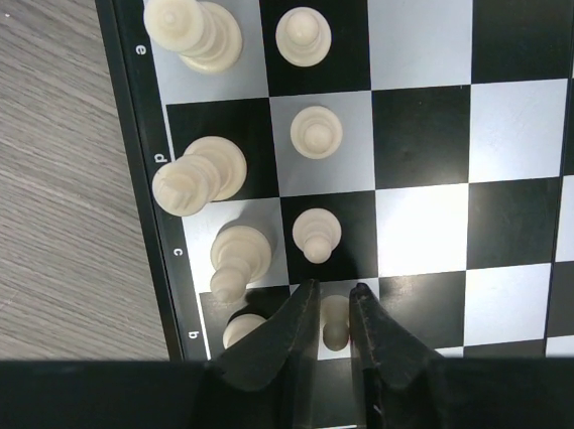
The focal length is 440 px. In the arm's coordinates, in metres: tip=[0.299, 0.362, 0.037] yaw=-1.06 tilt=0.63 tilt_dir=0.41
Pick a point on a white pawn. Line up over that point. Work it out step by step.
White pawn: at (318, 231)
Where the gripper would land: (331, 286)
Error right in the picture ≈ -0.003 m
Error up in the picture ≈ 0.023 m
Picture right, in the arm's axes = (cos(yaw), sin(yaw)) = (cos(-1.06), sin(-1.06)) = (0.489, -0.872)
Picture up, in the arm's axes = (-sin(yaw), cos(yaw)) = (0.872, 0.489)
Move = error right × picture right + error up × picture up = -0.003 × (0.489, -0.872) + 0.023 × (0.872, 0.489) = (0.019, 0.014) m
New position = tip + move = (0.299, 0.362) + (0.019, 0.014) = (0.318, 0.376) m
Distance to move = √(0.019² + 0.014²) = 0.024 m
Lined up already (within 0.02 m)? 0.024 ≥ 0.02, so no
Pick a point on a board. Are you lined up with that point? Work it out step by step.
Board: at (549, 167)
Where the gripper would land: (331, 286)
Error right in the picture ≈ 0.075 m
Error up in the picture ≈ 0.042 m
Picture right, in the arm's axes = (cos(yaw), sin(yaw)) = (cos(-1.06), sin(-1.06)) = (0.489, -0.872)
Picture up, in the arm's axes = (-sin(yaw), cos(yaw)) = (0.872, 0.489)
Move = error right × picture right + error up × picture up = 0.075 × (0.489, -0.872) + 0.042 × (0.872, 0.489) = (0.073, -0.045) m
New position = tip + move = (0.299, 0.362) + (0.073, -0.045) = (0.372, 0.317) m
Distance to move = √(0.073² + (-0.045)²) = 0.086 m
Lined up (within 0.02 m)? 0.086 ≥ 0.02, so no
